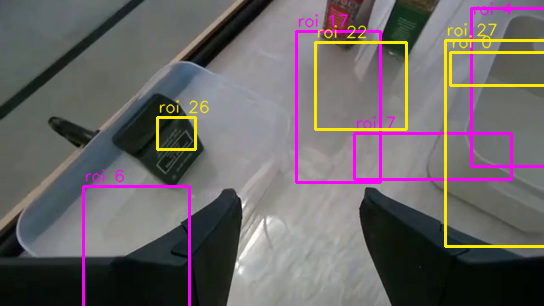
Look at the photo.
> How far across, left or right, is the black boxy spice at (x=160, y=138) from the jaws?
left by 4.2 inches
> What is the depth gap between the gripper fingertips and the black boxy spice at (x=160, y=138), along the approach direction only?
5.1 inches
